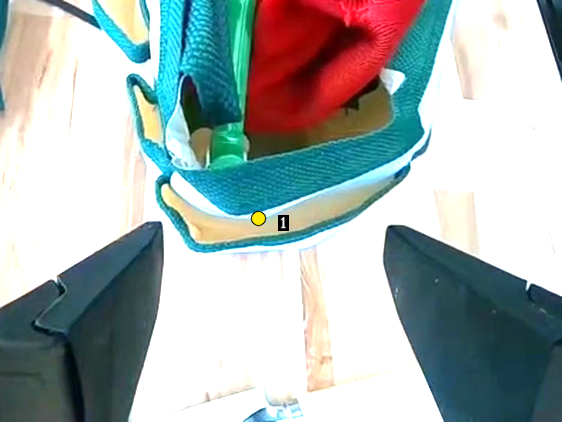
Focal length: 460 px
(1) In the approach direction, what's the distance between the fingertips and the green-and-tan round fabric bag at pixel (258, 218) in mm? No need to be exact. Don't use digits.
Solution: Thirty-eight millimetres
